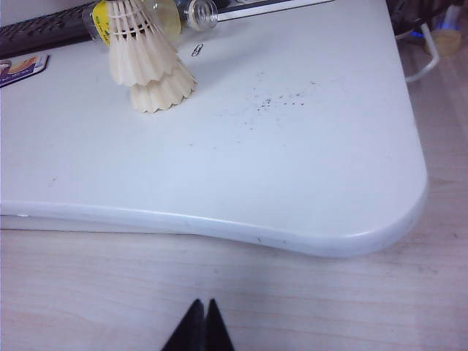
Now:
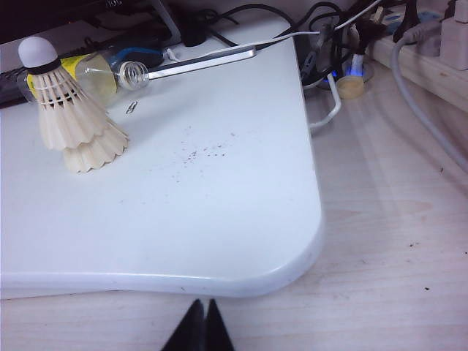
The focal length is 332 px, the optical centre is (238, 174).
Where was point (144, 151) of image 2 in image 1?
[213, 95]
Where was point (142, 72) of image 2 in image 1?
[211, 12]
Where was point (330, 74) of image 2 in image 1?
[424, 25]
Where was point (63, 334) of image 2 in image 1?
[126, 270]
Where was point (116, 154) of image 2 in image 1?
[184, 97]
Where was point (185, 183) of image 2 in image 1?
[259, 131]
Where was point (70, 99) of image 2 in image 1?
[143, 31]
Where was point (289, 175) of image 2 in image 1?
[384, 130]
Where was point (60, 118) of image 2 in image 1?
[132, 51]
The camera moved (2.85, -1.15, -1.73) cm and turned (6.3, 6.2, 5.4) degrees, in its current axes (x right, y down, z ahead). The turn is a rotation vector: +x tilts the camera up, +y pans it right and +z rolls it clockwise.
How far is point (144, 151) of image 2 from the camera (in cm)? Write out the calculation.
Match in image 1: (213, 95)
Lens distortion: small
With the camera's turn undone = (213, 95) rotated by (-6.3, -6.2, -5.4) degrees = (172, 136)
Shift in x = 172 - 144 = 28 px
Pixels from centre = 172 - 238 = -66 px
Depth = (focal length * move right - pixels from centre * move ahead) / shift = (332 * 2.85 - (-66) * (-1.73)) / 28 = (946.2 - 114.18) / 28 = 832.02 / 28 = 29.7 cm
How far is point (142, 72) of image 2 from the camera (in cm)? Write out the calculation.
Match in image 1: (211, 12)
Lens distortion: small
With the camera's turn undone = (211, 12) rotated by (-6.3, -6.2, -5.4) degrees = (163, 58)
Shift in x = 163 - 142 = 21 px
Pixels from centre = 163 - 238 = -75 px
Depth = (focal length * move right - pixels from centre * move ahead) / shift = (332 * 2.85 - (-75) * (-1.73)) / 21 = (946.2 - 129.75) / 21 = 816.45 / 21 = 38.9 cm
